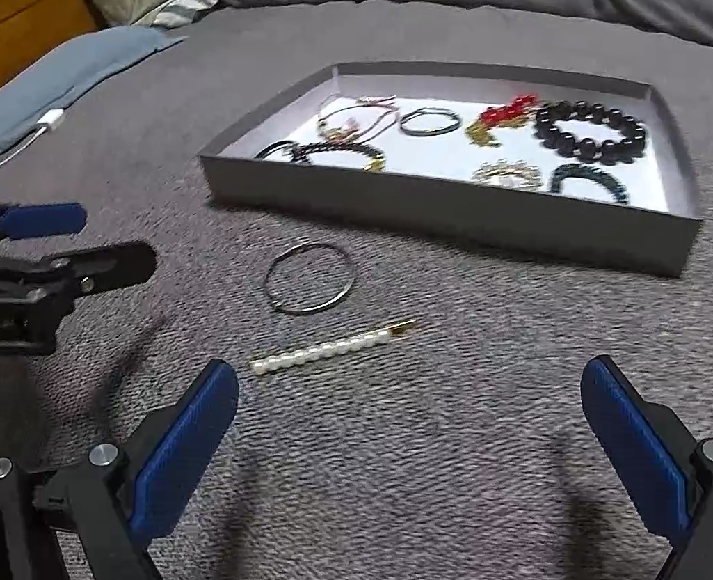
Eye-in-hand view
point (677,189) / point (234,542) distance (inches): 10.6
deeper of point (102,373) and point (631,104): point (631,104)
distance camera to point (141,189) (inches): 12.4
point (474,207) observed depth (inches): 7.6
